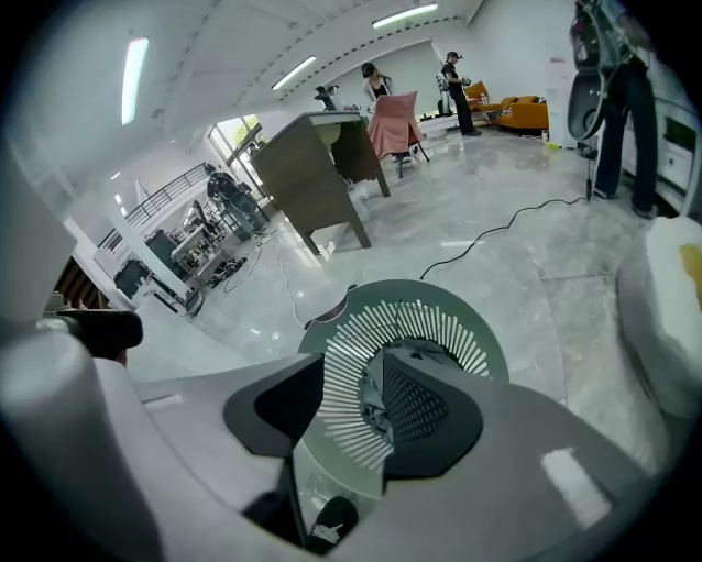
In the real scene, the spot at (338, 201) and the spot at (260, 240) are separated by 2040mm, point to point.
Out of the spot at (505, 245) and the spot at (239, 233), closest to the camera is the spot at (505, 245).
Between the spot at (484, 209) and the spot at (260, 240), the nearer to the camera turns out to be the spot at (484, 209).
